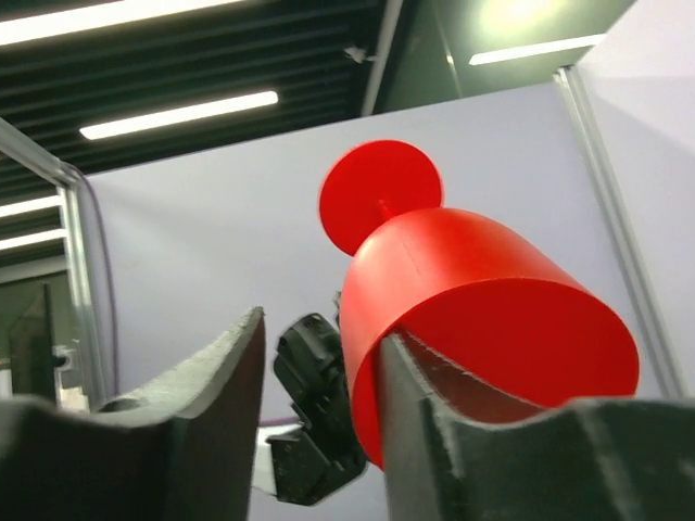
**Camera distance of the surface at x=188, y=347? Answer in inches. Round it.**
33 in.

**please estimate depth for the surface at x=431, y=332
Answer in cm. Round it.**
12 cm.

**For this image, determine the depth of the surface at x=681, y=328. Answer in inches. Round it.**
33 in.

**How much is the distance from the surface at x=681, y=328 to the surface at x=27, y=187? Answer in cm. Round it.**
388 cm.

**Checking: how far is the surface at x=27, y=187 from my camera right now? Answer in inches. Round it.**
130 in.

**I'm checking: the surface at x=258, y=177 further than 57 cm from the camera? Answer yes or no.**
Yes.

